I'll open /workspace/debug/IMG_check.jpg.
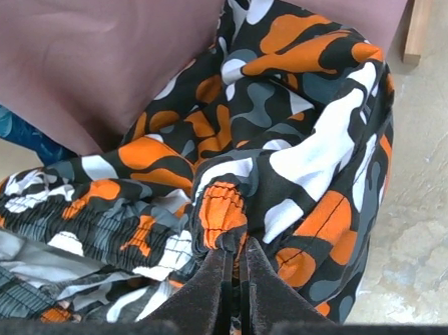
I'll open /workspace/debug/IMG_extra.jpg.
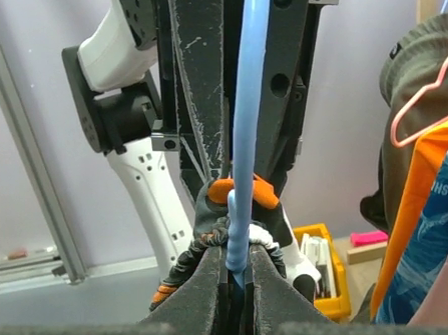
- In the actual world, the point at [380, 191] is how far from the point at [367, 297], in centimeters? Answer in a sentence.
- The actual distance between the point at [380, 191] and the point at [367, 297] is close to 26.5 centimeters.
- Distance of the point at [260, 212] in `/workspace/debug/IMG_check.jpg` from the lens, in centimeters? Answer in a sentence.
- Judging by eye, the point at [260, 212] in `/workspace/debug/IMG_check.jpg` is 16.2 centimeters from the camera.
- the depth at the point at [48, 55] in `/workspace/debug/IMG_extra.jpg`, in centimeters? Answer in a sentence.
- From where the picture was taken, the point at [48, 55] in `/workspace/debug/IMG_extra.jpg` is about 73.6 centimeters away.
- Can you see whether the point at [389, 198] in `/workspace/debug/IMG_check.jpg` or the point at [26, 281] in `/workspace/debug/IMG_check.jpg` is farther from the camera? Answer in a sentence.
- Between the point at [389, 198] in `/workspace/debug/IMG_check.jpg` and the point at [26, 281] in `/workspace/debug/IMG_check.jpg`, the object deeper in the scene is the point at [389, 198] in `/workspace/debug/IMG_check.jpg`.
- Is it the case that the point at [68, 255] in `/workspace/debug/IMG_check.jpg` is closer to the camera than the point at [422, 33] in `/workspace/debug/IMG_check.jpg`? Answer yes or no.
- Yes.
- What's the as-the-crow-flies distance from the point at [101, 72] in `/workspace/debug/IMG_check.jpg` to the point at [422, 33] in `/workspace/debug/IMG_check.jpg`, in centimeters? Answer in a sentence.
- Going straight from the point at [101, 72] in `/workspace/debug/IMG_check.jpg` to the point at [422, 33] in `/workspace/debug/IMG_check.jpg` covers 22.9 centimeters.
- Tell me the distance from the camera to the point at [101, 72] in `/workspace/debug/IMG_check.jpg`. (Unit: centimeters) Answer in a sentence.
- The photo places the point at [101, 72] in `/workspace/debug/IMG_check.jpg` at a depth of 25.3 centimeters.
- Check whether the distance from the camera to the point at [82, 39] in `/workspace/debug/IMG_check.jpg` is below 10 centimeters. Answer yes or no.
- No.
